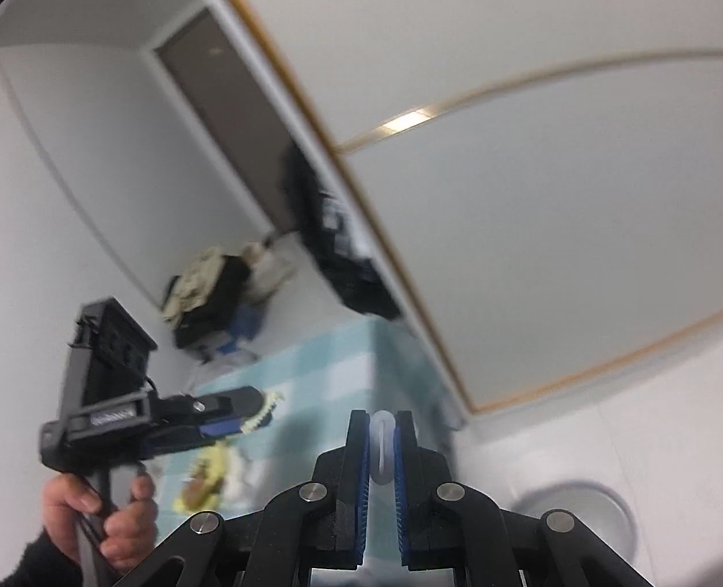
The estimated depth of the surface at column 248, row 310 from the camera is one hundred seventy-nine centimetres.
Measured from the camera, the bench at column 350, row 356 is fifty-two centimetres away.
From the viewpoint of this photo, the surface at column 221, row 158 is two hundred forty-four centimetres away.
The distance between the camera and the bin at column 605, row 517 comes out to thirty-four centimetres.
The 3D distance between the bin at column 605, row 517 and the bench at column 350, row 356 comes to forty-six centimetres.
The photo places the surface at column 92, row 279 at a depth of one hundred twenty-two centimetres.
